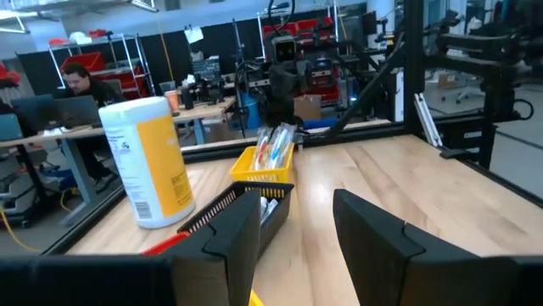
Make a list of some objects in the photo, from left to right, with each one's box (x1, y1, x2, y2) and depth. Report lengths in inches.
- laptop: [11, 94, 62, 133], 87.4 in
- metal shelving rack: [48, 34, 155, 96], 185.7 in
- laptop: [55, 95, 100, 129], 88.5 in
- red plastic object: [89, 29, 107, 38], 180.5 in
- white and yellow canister: [99, 97, 195, 229], 16.6 in
- orange paper cup: [165, 90, 180, 113], 89.2 in
- black plastic basket: [177, 181, 294, 258], 17.7 in
- cardboard box: [204, 121, 237, 143], 103.9 in
- yellow plastic basket: [230, 144, 294, 183], 22.0 in

